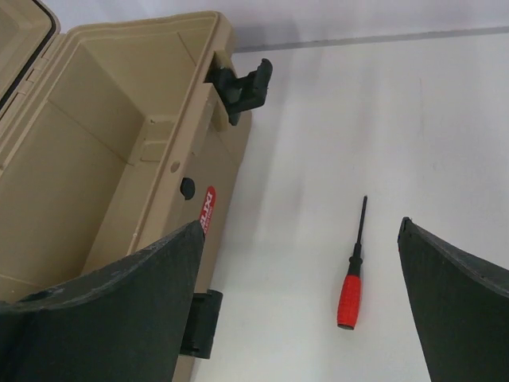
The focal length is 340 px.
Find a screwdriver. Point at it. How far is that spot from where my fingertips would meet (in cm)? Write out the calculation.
Where the fingertips would meet: at (300, 230), depth ≈ 14.9 cm
Screwdriver: at (351, 274), depth ≈ 38.8 cm
Forward = object depth - fingertip depth = 38.8 - 14.9 = 23.9 cm
Right of the fingertips ≈ 5.5 cm
Down from the fingertips ≈ 7.8 cm
Distance = √(forward² + right² + down²) = √(23.9² + 5.5² + 7.8²) = 25.7 cm
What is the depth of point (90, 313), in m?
0.07
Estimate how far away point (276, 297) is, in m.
0.41
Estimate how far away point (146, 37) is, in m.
0.44
